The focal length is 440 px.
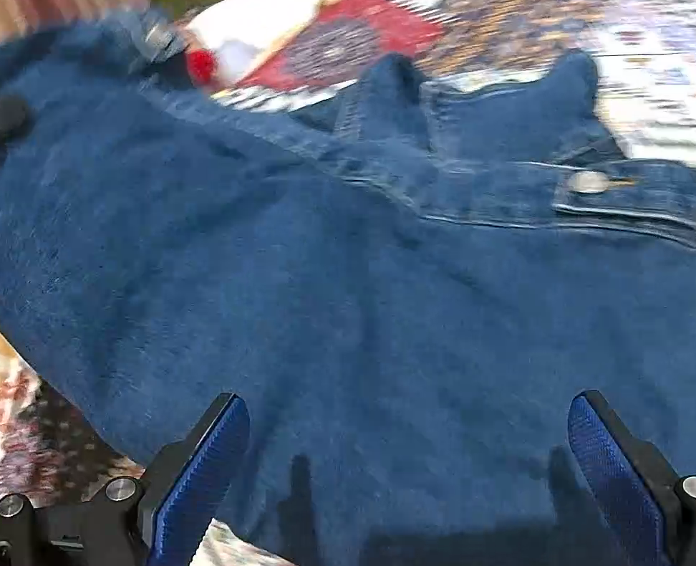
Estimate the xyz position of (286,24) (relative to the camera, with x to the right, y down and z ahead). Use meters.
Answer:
(-0.124, -0.460, 0.691)

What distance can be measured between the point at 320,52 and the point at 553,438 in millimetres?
476

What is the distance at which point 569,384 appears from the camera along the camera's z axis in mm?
164

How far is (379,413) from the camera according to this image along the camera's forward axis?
17.1 cm

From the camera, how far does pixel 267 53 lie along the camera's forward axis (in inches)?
19.84

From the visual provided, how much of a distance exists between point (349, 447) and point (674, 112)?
0.318 metres

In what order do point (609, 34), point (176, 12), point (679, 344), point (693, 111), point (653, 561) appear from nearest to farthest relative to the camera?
point (653, 561) < point (679, 344) < point (693, 111) < point (609, 34) < point (176, 12)

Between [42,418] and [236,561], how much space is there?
25.3cm

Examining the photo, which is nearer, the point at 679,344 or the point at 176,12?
the point at 679,344

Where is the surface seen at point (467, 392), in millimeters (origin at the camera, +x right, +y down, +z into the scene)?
(48, 45, 171)

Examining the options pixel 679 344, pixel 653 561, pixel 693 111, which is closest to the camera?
pixel 653 561

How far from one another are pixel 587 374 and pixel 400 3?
1.603 ft

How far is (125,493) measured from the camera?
0.233 ft

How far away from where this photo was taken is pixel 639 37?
13.94 inches

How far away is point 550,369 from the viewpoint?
6.64 inches

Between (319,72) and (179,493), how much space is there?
0.477 meters

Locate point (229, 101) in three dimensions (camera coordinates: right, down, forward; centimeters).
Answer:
(-12.6, -18.4, 41.5)

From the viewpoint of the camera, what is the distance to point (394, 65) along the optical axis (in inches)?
11.12

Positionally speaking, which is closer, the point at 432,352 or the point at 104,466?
the point at 432,352

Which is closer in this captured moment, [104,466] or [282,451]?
[282,451]

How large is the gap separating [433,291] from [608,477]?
122 millimetres

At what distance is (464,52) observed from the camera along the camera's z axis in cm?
40.9

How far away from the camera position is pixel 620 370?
161mm
